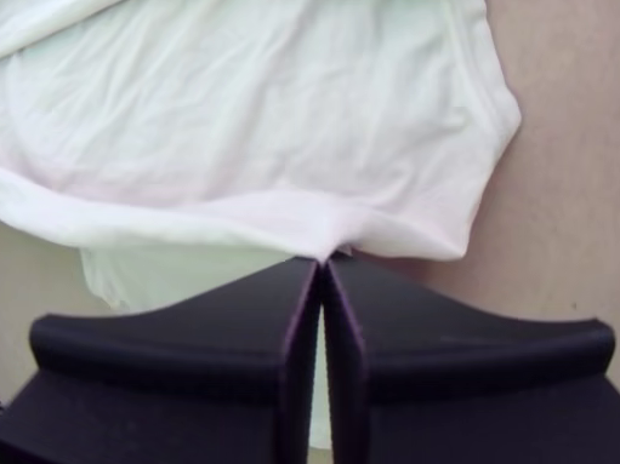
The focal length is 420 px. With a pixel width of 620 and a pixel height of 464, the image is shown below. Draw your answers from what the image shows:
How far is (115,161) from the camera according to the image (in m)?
0.250

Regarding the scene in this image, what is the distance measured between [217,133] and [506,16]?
162 mm

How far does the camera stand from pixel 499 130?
16.9 cm

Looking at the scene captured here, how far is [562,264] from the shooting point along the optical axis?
0.173 m

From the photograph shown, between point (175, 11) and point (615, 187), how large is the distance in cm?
26.0

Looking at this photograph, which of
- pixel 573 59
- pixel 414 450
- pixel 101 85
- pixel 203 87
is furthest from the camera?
pixel 101 85

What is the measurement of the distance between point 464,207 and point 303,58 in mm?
108

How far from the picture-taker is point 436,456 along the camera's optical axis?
0.035 meters

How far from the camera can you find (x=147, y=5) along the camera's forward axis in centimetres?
22.2

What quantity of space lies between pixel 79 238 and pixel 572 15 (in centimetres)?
28.5

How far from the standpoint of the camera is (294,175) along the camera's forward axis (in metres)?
0.209

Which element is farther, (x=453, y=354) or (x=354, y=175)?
(x=354, y=175)

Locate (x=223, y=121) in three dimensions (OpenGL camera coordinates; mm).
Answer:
(-47, 59, -218)

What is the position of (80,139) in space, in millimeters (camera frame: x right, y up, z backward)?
(-164, 58, -259)

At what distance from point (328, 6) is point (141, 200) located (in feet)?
0.527

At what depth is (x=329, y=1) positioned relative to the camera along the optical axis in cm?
18.7

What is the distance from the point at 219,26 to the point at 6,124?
24.3cm

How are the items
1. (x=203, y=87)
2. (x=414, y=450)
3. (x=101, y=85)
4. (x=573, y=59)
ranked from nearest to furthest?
(x=414, y=450), (x=573, y=59), (x=203, y=87), (x=101, y=85)

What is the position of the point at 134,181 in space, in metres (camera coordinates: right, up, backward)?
(-0.112, 0.029, -0.247)

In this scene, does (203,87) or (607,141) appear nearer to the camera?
(607,141)

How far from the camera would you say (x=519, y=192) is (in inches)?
6.86

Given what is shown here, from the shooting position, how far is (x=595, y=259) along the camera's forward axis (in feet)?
0.546

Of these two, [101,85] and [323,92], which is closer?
[323,92]
